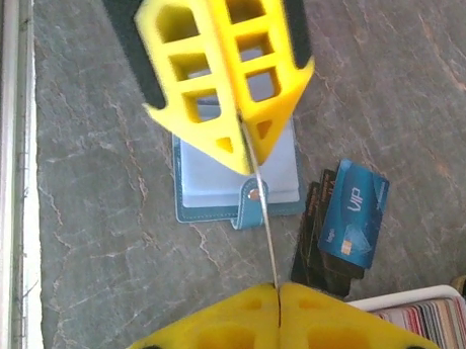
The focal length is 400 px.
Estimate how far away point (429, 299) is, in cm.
30.8
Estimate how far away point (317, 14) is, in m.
0.40
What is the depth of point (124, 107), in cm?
29.9
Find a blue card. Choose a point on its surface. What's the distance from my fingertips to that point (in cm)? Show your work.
Where the fingertips would meet: at (284, 303), depth ~ 9.3 cm
Blue card: at (358, 202), depth ~ 35.3 cm
Forward = object depth - fingertip depth = 35.3 - 9.3 = 26.0 cm
Right of the fingertips ~ 6.7 cm
Down from the fingertips ~ 0.8 cm
Total distance = sqrt(forward**2 + right**2 + down**2) = sqrt(26.0**2 + 6.7**2 + 0.8**2) = 26.9 cm
